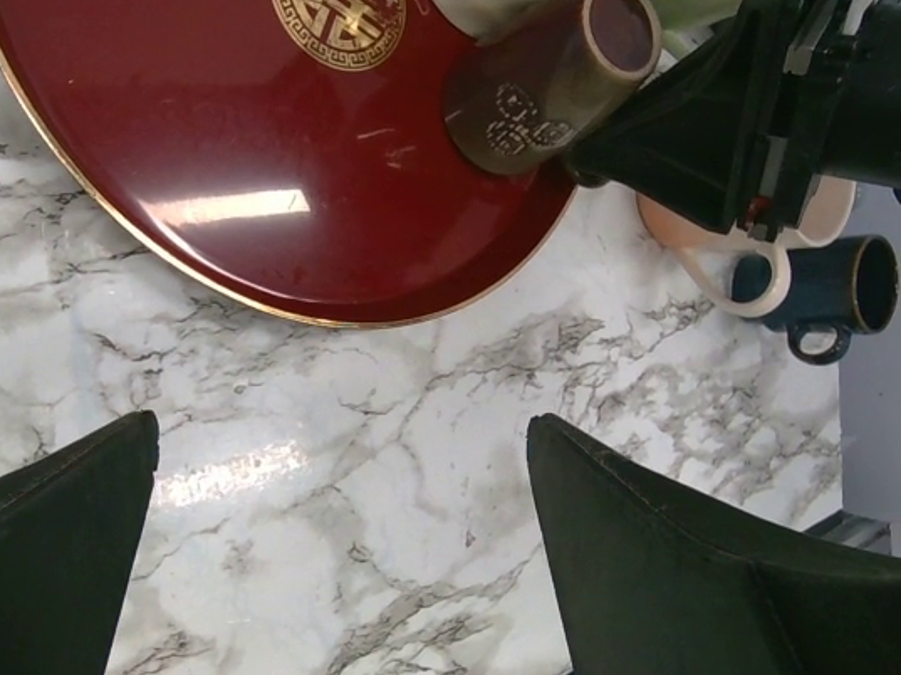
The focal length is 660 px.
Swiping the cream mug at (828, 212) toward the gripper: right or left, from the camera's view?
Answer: left
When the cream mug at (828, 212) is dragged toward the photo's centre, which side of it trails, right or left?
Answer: right
